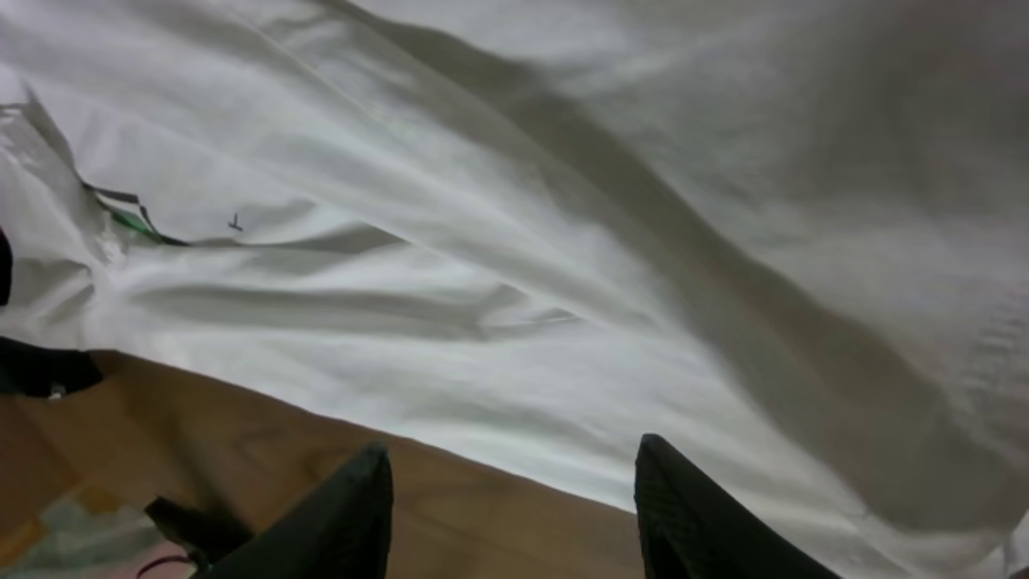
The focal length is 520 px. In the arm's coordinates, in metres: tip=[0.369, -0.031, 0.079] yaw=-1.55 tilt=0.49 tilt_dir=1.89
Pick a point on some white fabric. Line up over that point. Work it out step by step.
White fabric: at (623, 217)
Spot straight below the gripper: (643, 258)
Offset right in the picture ~ -0.008 m
Offset up in the picture ~ 0.012 m
Picture right, in the arm's axes = (cos(yaw), sin(yaw)) = (cos(-1.55), sin(-1.55)) = (0.021, -1.000)
Picture up, in the arm's axes = (-sin(yaw), cos(yaw)) = (1.000, 0.021)
Move = offset right * picture right + offset up * picture up = -0.008 * (0.021, -1.000) + 0.012 * (1.000, 0.021) = (0.012, 0.008) m
Goal = tip + move = (0.369, -0.031) + (0.012, 0.008) = (0.381, -0.023) m
Distance to move = sqrt(0.012**2 + 0.008**2) = 0.014 m
Lined up already (within 0.02 m)? 0.014 < 0.02, so yes
